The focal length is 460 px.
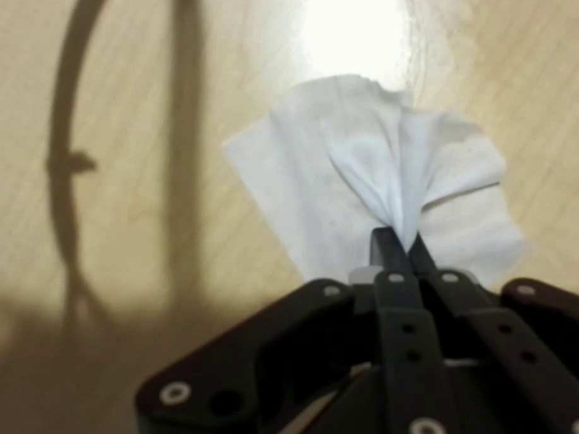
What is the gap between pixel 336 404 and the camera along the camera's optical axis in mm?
86

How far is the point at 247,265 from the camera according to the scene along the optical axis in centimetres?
18.3

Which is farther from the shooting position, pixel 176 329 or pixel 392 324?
pixel 176 329

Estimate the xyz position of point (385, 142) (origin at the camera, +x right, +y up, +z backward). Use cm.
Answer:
(3.2, 2.5, -15.4)

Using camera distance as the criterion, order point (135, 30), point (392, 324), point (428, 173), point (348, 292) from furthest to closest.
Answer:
point (135, 30) → point (428, 173) → point (348, 292) → point (392, 324)

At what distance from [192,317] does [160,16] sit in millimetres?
118

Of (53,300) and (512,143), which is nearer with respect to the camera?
(512,143)

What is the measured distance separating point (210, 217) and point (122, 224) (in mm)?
36

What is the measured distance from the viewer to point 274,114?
0.173 meters

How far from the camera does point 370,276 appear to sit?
141mm

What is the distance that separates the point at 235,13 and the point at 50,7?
7.4 cm

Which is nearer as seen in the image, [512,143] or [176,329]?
[512,143]

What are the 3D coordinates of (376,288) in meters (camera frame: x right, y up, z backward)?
(0.023, -0.019, -0.123)

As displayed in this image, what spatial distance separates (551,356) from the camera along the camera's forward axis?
87mm

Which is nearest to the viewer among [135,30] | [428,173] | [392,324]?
[392,324]

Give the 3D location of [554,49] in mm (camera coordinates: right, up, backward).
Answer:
(93, 59, -158)

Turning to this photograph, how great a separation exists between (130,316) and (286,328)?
0.109m

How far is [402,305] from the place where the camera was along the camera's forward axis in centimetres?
11.3

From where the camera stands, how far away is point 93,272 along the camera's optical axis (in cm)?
19.3

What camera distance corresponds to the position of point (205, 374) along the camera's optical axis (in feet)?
0.302

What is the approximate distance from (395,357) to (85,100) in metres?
0.160

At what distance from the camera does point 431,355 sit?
8.8 centimetres

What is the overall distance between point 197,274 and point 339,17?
0.366 feet
